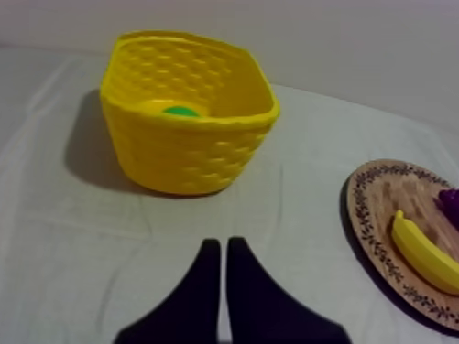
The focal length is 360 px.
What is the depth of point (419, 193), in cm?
51.4
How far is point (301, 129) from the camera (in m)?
0.592
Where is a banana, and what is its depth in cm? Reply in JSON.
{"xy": [439, 269], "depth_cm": 35.3}
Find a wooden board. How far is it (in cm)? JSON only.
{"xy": [391, 186], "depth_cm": 50.7}
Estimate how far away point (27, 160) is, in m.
0.384
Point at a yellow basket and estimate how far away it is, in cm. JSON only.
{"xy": [184, 155], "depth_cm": 34.6}
